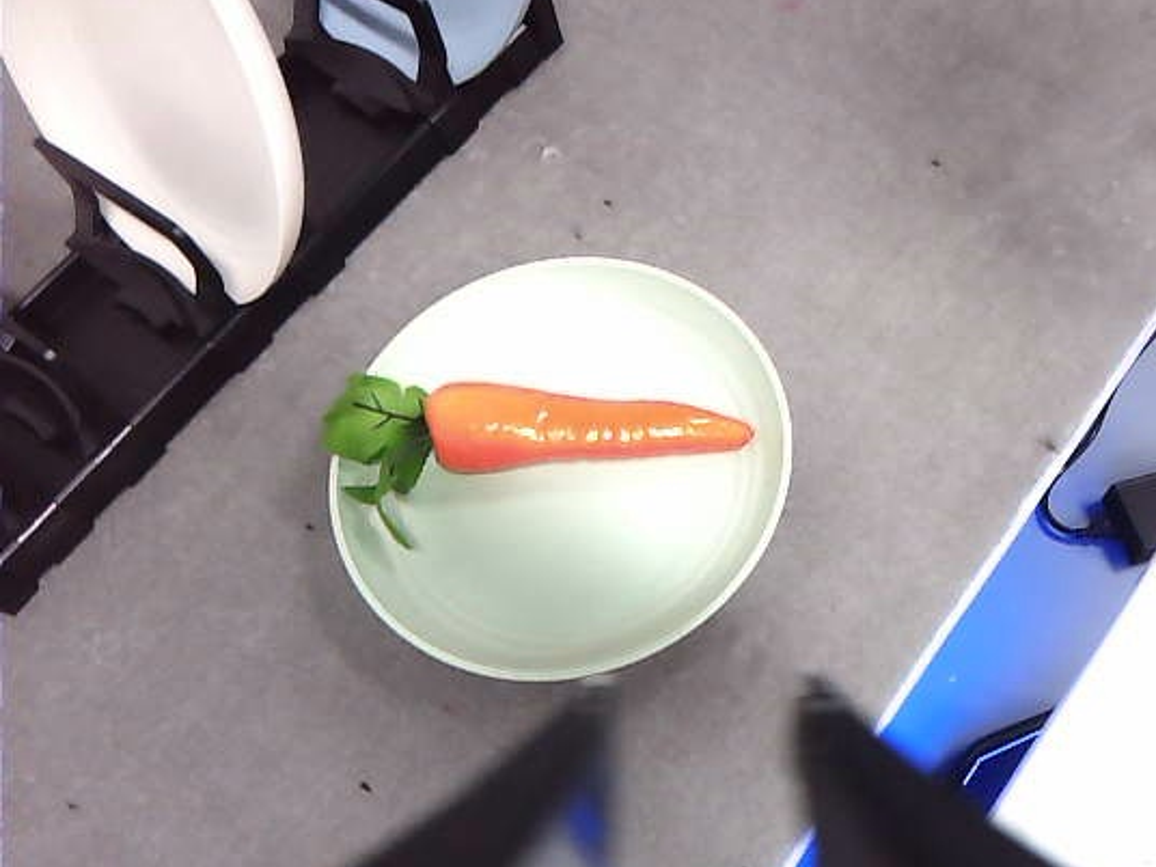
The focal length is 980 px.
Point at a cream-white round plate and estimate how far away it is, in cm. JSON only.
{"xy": [553, 572], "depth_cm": 42.2}
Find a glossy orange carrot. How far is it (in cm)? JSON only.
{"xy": [486, 428], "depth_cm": 42.0}
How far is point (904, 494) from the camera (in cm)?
42.6
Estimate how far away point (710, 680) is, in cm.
40.2
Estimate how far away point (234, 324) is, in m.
0.465
